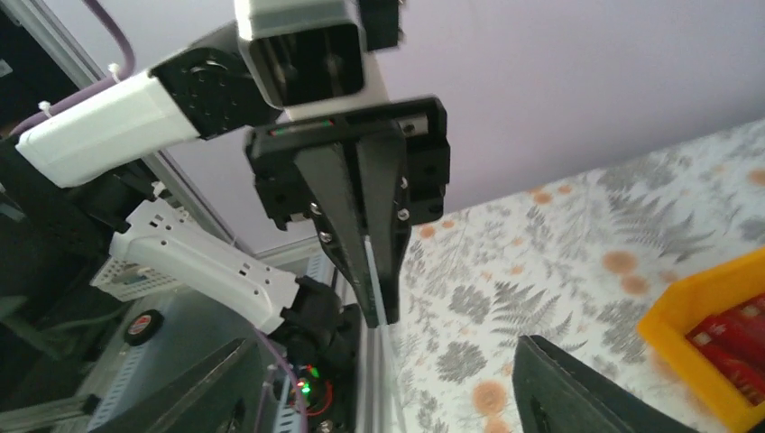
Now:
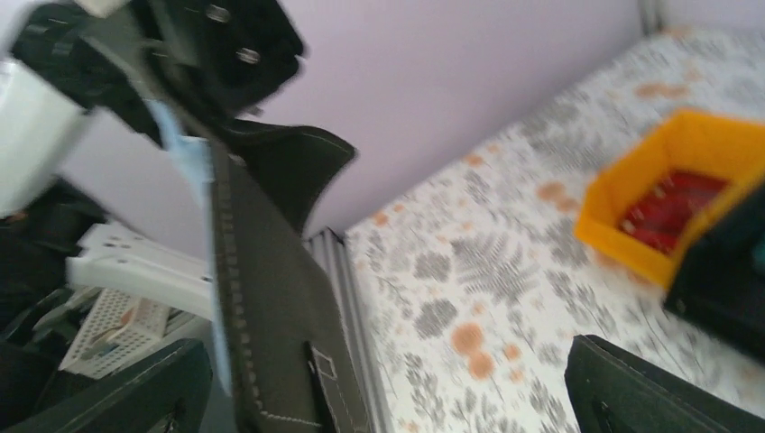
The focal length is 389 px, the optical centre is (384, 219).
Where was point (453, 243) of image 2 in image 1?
[497, 283]
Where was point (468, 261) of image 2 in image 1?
[509, 309]
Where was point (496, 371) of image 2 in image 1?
out of view
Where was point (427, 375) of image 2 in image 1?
[439, 421]
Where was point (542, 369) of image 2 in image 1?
out of view
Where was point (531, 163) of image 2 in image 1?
[605, 220]
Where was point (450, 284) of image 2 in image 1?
[484, 329]
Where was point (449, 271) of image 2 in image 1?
[486, 314]
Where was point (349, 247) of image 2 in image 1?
hidden
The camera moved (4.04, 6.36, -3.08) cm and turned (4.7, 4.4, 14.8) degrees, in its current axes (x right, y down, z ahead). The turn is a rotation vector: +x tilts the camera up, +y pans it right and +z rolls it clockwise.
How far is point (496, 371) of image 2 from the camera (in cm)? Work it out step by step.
In image 1: out of view, so can't triangulate
Estimated depth ≈ 42.3 cm
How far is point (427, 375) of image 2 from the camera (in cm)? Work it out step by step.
In image 1: (439, 421)
Lens distortion: small
With the camera's turn undone = (439, 421) rotated by (-4.7, -4.4, -14.8) degrees = (466, 442)
Shift in y = 442 − 375 = 67 px
Pixels from centre = 442 − 219 = 223 px
Depth = (focal length × move down − pixels from centre × move ahead) ÷ shift = (389 × 6.36 − 223 × (-3.08)) ÷ 67 = (2474.04 − (-686.84)) ÷ 67 = 3160.88 ÷ 67 = 47.2 cm
